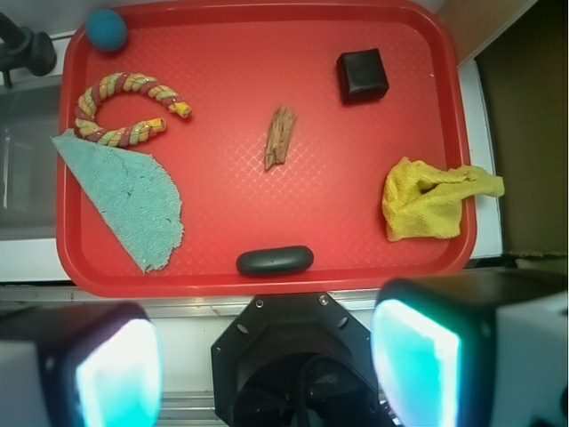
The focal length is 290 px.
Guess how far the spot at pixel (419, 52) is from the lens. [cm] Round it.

Roughly 33 cm.

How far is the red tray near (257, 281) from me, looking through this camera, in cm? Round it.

Roughly 29 cm.

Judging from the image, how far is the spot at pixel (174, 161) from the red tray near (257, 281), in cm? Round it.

Roughly 15 cm.

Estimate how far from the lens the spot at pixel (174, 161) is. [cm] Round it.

Roughly 31 cm.

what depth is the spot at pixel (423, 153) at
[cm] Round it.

Roughly 32 cm.

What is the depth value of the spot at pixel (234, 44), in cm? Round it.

Roughly 33 cm.

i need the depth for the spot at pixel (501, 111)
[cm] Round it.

Roughly 31 cm.

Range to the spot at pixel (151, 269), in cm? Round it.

Roughly 30 cm.

